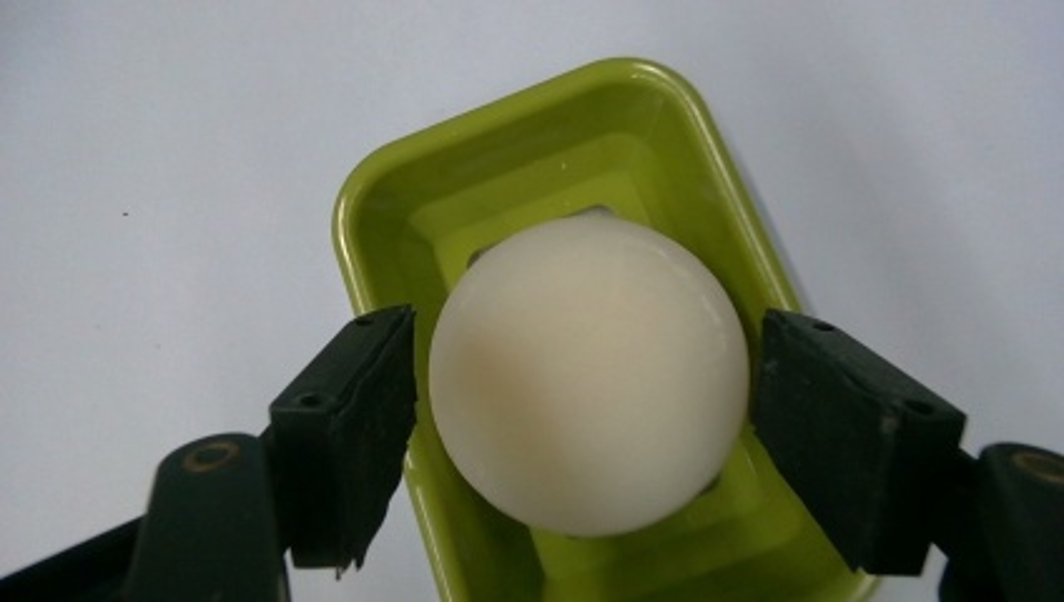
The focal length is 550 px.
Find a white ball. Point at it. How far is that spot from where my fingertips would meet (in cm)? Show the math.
Where the fingertips would meet: pixel (574, 332), depth ~ 11.2 cm
White ball: pixel (590, 377), depth ~ 10.8 cm
Ahead = object depth - fingertip depth = 10.8 - 11.2 = -0.4 cm
Right of the fingertips ~ 0.3 cm
Down from the fingertips ~ 0.9 cm
Straight-line distance = sqrt(ahead**2 + right**2 + down**2) = sqrt((-0.4)**2 + 0.3**2 + 0.9**2) = 1.0 cm
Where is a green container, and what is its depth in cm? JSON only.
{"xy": [377, 199], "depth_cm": 13.4}
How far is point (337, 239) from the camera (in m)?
0.131
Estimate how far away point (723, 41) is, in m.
0.163
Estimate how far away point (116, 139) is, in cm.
18.2
